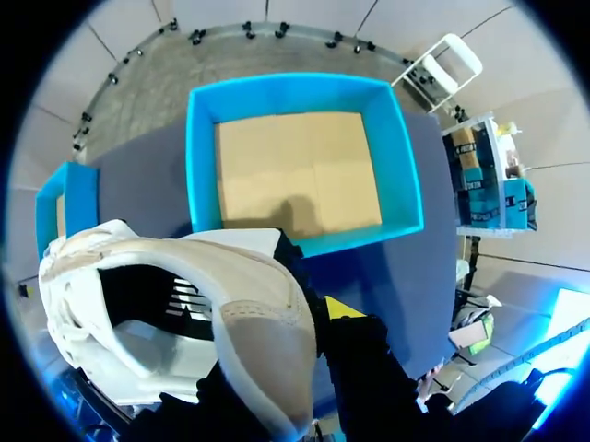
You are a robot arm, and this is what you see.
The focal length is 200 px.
Query: What is the depth value of point (x=260, y=221)?
(A) 1821 mm
(B) 839 mm
(C) 387 mm
Result: (C) 387 mm
Query: How much farther off is point (x=403, y=74) than point (x=416, y=146)?
(A) 385 mm
(B) 715 mm
Result: (B) 715 mm
Query: Depth of point (x=345, y=167) from the viewer?
(A) 695 mm
(B) 417 mm
Result: (B) 417 mm
Query: How much farther from the viewer is point (x=468, y=254) than point (x=458, y=125)?
(A) 310 mm
(B) 2595 mm
(C) 1278 mm
(D) 629 mm
Result: (D) 629 mm
Query: please estimate depth for point (x=283, y=157)
(A) 92 mm
(B) 45 mm
(C) 189 mm
(D) 390 mm
Result: (D) 390 mm
